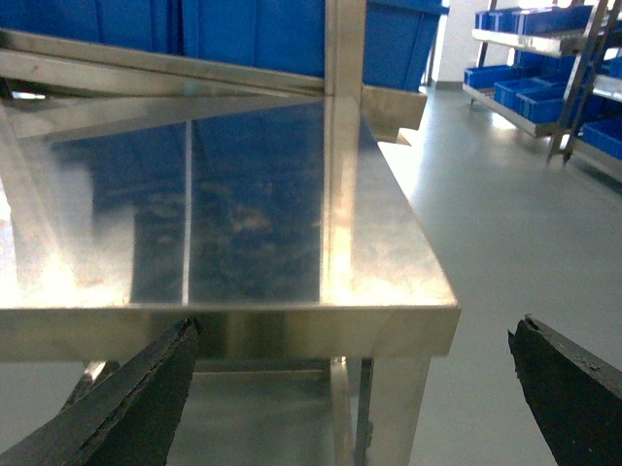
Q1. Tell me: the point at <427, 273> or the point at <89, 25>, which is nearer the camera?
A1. point at <427, 273>

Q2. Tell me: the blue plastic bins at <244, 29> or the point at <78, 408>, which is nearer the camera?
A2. point at <78, 408>

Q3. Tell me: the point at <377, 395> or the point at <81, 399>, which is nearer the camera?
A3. point at <81, 399>

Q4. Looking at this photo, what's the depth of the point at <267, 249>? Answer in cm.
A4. 25

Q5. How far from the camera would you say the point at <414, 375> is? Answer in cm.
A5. 24

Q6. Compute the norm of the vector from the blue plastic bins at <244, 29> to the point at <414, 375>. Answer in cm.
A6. 68

